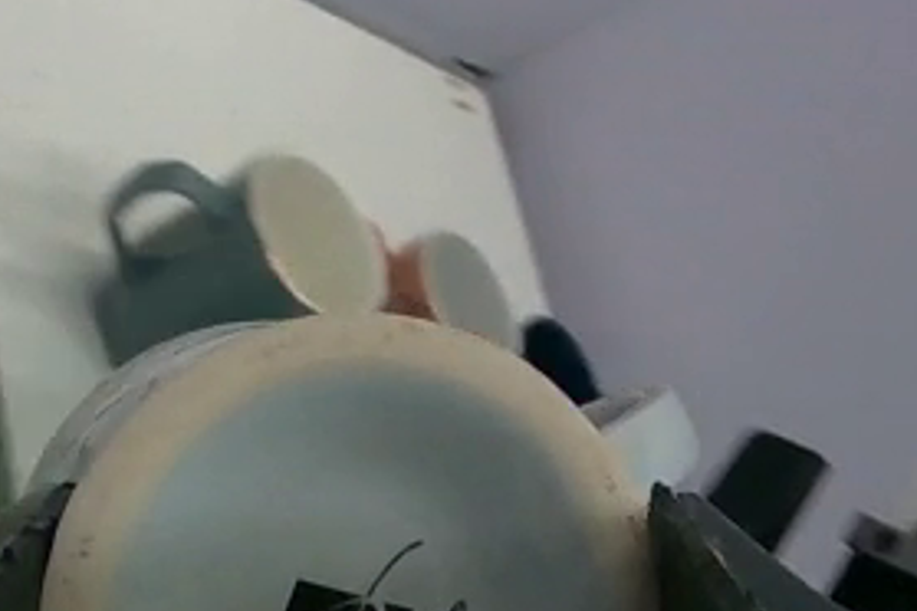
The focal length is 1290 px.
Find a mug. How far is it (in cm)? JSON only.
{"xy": [267, 248], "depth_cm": 51.3}
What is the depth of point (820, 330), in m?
0.921
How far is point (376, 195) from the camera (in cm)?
82.9
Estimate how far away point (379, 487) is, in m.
0.132
